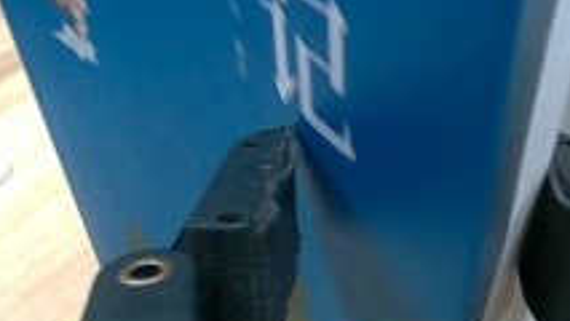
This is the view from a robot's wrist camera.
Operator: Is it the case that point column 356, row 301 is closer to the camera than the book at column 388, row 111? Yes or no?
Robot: No.
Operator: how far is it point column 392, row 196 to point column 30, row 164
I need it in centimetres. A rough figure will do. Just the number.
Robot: 27
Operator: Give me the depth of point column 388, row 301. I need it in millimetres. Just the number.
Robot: 101
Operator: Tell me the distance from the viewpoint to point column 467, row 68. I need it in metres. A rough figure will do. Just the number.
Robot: 0.07
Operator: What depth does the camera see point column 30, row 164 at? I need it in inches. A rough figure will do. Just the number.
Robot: 13
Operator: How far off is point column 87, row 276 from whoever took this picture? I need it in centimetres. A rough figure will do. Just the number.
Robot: 26
